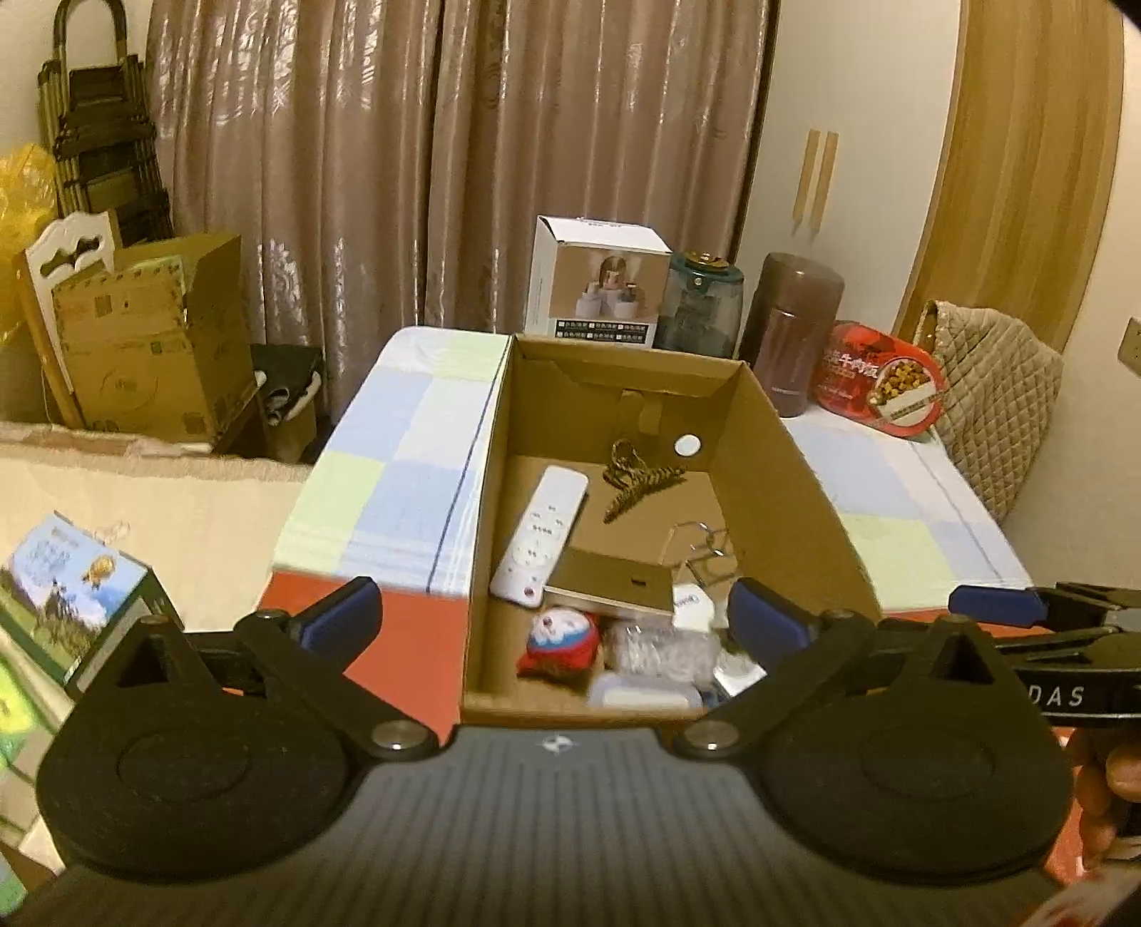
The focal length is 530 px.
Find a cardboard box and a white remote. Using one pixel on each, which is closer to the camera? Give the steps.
Cardboard box: pixel (620, 262), depth ≈ 54.9 cm
White remote: pixel (540, 535), depth ≈ 41.7 cm
Compare the depths: 41.7 < 54.9
Answer: white remote
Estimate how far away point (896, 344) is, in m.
0.616
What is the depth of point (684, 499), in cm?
49.5
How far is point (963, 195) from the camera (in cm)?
56.8
